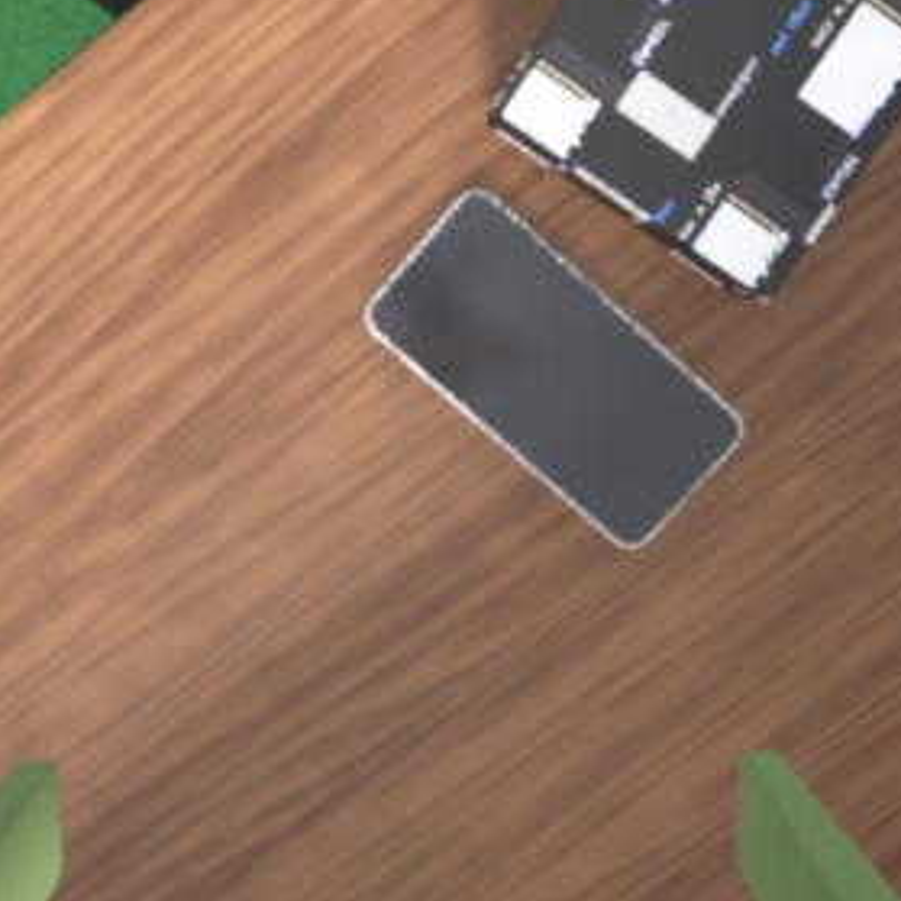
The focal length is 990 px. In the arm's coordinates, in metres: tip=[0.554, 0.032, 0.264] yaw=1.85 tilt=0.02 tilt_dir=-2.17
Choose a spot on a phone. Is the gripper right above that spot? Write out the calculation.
Phone: pixel (553, 369)
Going straight down, the gripper lands at: (436, 431)
Error right in the image ~ 0.049 m
Error up in the image ~ 0.027 m
Image right, in the arm's axes = (cos(yaw), sin(yaw)) = (cos(1.85), sin(1.85)) = (-0.276, 0.961)
Image up, in the arm's axes = (-sin(yaw), cos(yaw)) = (-0.961, -0.276)
Move = error right * image right + error up * image up = 0.049 * (-0.276, 0.961) + 0.027 * (-0.961, -0.276) = (-0.039, 0.040) m
Target = tip + move = (0.554, 0.032) + (-0.039, 0.040) = (0.515, 0.072) m
Length of the move = sqrt((-0.039)**2 + 0.040**2) = 0.056 m
Lined up (within 0.02 m)? 0.056 >= 0.02, so no
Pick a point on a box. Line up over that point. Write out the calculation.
Box: pixel (747, 33)
Going straight down, the gripper lands at: (436, 431)
Error right in the image ~ 0.116 m
Error up in the image ~ 0.156 m
Image right, in the arm's axes = (cos(yaw), sin(yaw)) = (cos(1.85), sin(1.85)) = (-0.276, 0.961)
Image up, in the arm's axes = (-sin(yaw), cos(yaw)) = (-0.961, -0.276)
Move = error right * image right + error up * image up = 0.116 * (-0.276, 0.961) + 0.156 * (-0.961, -0.276) = (-0.182, 0.068) m
Target = tip + move = (0.554, 0.032) + (-0.182, 0.068) = (0.372, 0.100) m
Length of the move = sqrt((-0.182)**2 + 0.068**2) = 0.194 m
Lined up to begin with (within 0.02 m)? 0.194 >= 0.02, so no
